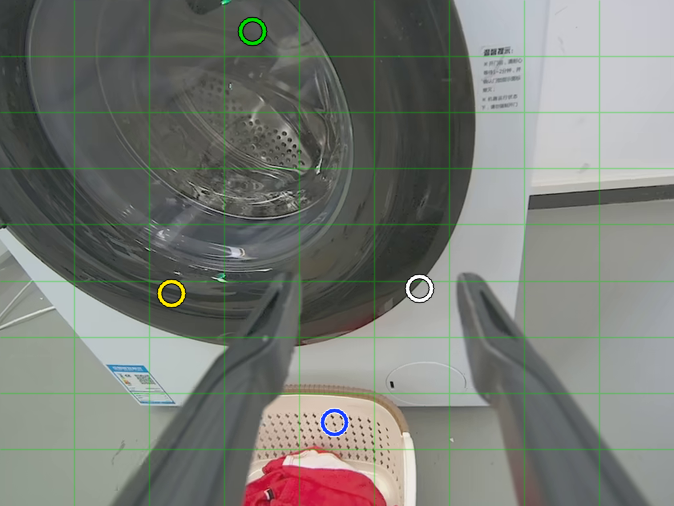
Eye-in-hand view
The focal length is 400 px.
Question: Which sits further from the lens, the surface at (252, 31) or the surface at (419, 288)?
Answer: Looks like the surface at (419, 288).

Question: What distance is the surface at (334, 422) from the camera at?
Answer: Its depth is about 545 millimeters.

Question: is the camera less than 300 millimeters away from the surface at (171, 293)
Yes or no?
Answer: No.

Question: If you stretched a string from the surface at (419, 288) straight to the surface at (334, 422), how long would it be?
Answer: Just about 234 millimeters.

